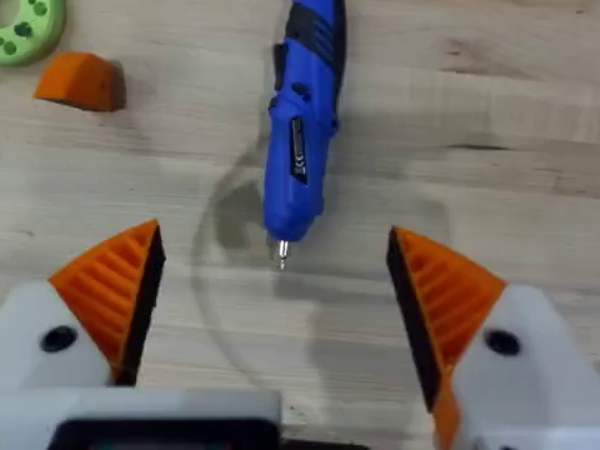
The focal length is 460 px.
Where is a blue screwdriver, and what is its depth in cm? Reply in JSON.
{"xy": [311, 50], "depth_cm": 33.5}
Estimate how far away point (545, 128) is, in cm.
37.9
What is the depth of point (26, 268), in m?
0.395
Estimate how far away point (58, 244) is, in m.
0.392
